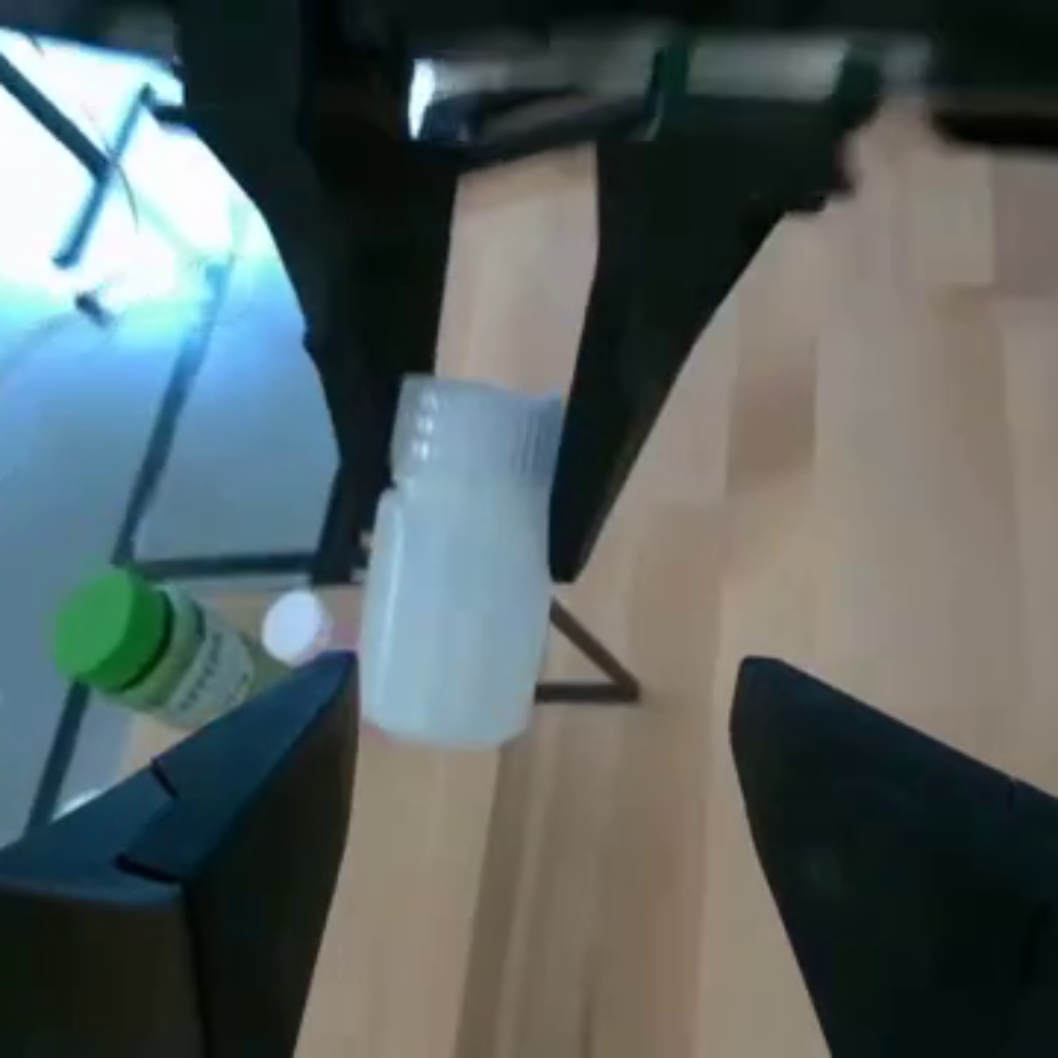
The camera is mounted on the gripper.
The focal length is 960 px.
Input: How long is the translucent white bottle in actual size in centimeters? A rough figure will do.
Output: 6 centimetres.
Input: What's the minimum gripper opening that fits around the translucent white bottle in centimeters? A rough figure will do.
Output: Approximately 3 centimetres.
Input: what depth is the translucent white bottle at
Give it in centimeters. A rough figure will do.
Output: The depth is 16 centimetres.
